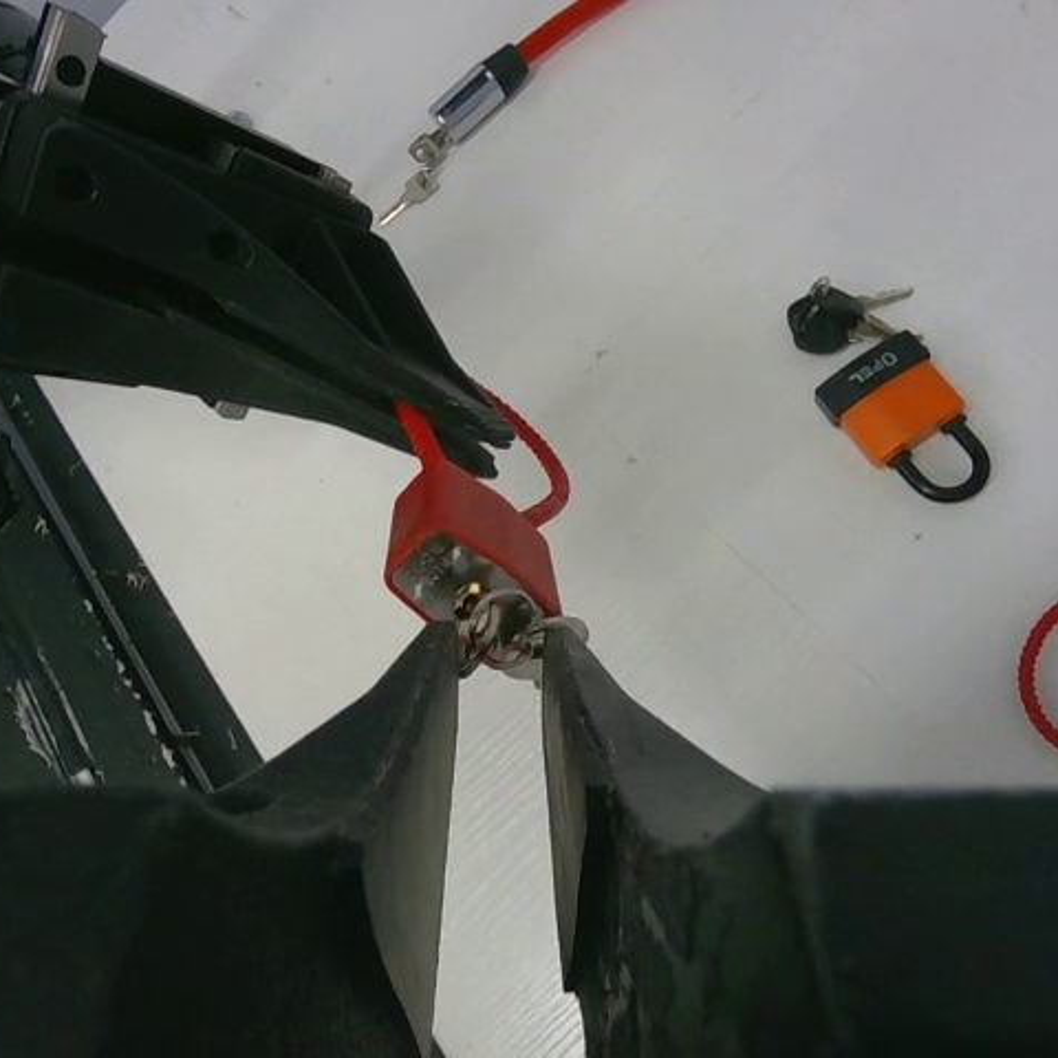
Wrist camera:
The overall length of the orange padlock @ (889, 397) works out to 0.072 m.
The distance of the key @ (419, 188) from the orange padlock @ (889, 397) is about 0.300 m.
For the orange padlock @ (889, 397), the width is 0.042 m.
Depth-wise, of the orange padlock @ (889, 397) and the key @ (419, 188), the nearer is the orange padlock.
